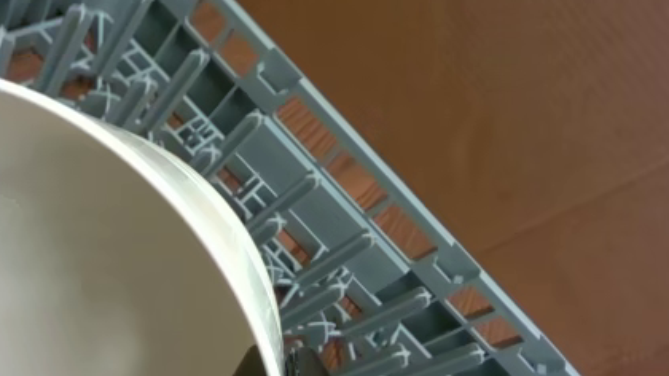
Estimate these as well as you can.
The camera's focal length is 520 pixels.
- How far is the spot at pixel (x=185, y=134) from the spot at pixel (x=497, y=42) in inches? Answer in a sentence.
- The spot at pixel (x=185, y=134) and the spot at pixel (x=497, y=42) are 10.7 in apart.
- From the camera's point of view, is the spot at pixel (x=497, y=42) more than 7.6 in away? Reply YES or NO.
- YES
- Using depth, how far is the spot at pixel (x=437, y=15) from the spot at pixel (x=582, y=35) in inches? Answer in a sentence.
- In the real scene, the spot at pixel (x=437, y=15) and the spot at pixel (x=582, y=35) are separated by 4.5 in, point to point.
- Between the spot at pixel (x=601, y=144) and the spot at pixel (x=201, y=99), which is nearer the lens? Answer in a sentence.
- Comparing how far the spot at pixel (x=201, y=99) and the spot at pixel (x=601, y=144) are from the camera, the nearer is the spot at pixel (x=201, y=99).
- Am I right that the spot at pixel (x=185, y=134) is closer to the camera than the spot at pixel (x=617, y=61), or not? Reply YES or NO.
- YES
